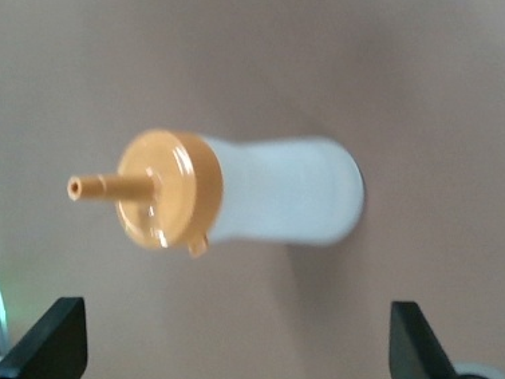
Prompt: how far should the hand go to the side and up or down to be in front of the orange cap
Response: Left 3.8 cm / up 2.3 cm

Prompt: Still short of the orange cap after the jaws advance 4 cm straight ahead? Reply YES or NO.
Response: YES

